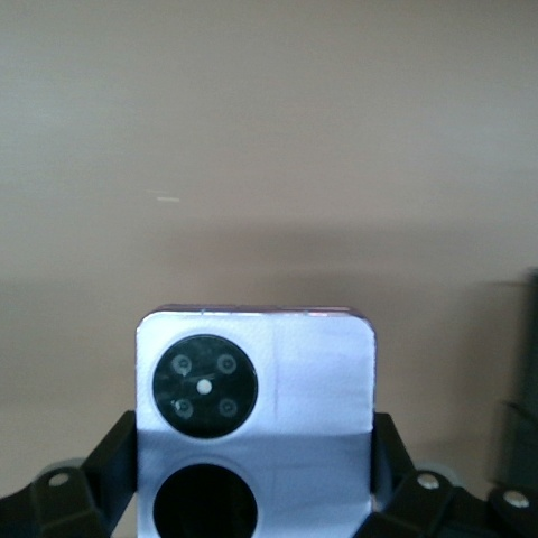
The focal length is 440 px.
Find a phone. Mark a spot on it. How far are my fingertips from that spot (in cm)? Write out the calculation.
Where the fingertips would meet: at (261, 428), depth ≈ 16.4 cm
Phone: at (256, 406), depth ≈ 13.5 cm
Ahead = object depth - fingertip depth = 13.5 - 16.4 = -2.9 cm
Right of the fingertips ≈ 0.0 cm
Down from the fingertips ≈ -1.8 cm
Total distance = √(ahead² + right² + down²) = √((-2.9)² + 0.0² + (-1.8)²) = 3.4 cm
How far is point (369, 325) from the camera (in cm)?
13.6
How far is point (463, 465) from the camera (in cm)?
43.0
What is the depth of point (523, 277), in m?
0.40
